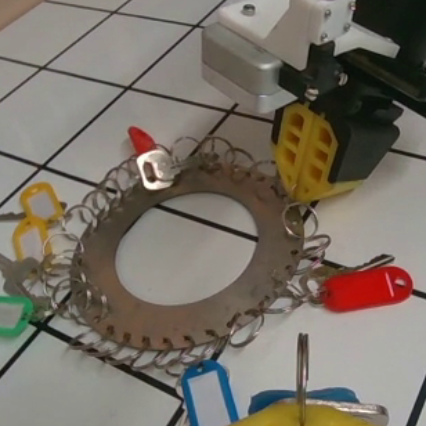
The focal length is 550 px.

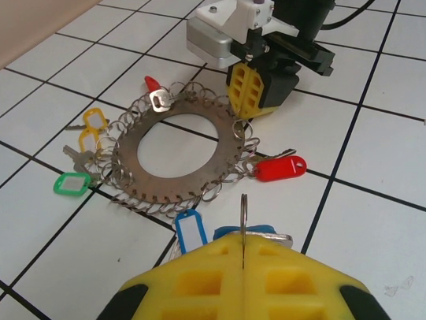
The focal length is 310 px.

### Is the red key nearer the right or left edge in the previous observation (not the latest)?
right

